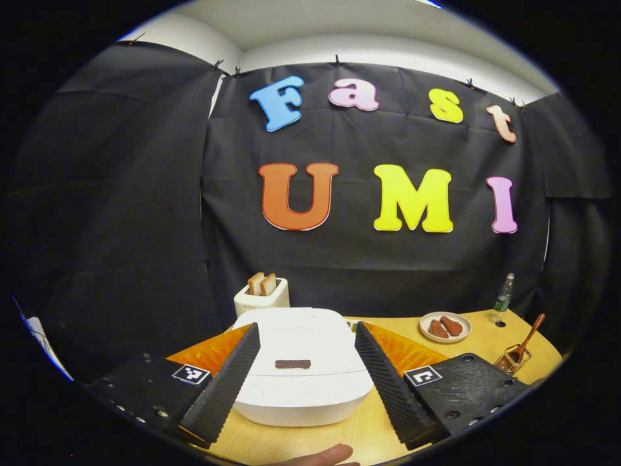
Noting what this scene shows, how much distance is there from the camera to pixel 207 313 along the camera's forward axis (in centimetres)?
76.1

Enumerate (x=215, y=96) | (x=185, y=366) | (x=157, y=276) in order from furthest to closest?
(x=215, y=96) > (x=157, y=276) > (x=185, y=366)

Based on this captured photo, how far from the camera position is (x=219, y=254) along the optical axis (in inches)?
31.69

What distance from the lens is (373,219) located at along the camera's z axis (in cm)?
72.4

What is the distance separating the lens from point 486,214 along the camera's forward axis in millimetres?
611

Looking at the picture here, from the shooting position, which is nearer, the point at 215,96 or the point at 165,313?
the point at 165,313

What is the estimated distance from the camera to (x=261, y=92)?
73.8cm

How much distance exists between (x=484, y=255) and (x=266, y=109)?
46.26 inches

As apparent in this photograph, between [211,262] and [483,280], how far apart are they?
45.84 inches

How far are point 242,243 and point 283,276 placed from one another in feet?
0.70

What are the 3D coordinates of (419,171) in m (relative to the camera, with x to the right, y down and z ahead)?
(0.416, -0.269, 0.683)

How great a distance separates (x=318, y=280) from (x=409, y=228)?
40.6cm

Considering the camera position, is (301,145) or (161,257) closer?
(161,257)

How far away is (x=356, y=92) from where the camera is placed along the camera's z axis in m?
0.69

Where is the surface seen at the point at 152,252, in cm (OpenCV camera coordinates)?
(-54.9, 7.4, 56.3)

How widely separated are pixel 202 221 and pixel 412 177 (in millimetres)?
852

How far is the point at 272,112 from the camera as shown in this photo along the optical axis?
0.75 m

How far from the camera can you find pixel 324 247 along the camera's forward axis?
0.75 metres

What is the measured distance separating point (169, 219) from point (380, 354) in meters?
0.78

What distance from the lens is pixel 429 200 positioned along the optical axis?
2.240ft

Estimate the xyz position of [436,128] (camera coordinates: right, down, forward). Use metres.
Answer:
(0.526, -0.504, 0.642)

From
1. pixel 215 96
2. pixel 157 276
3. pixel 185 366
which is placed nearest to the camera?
pixel 185 366
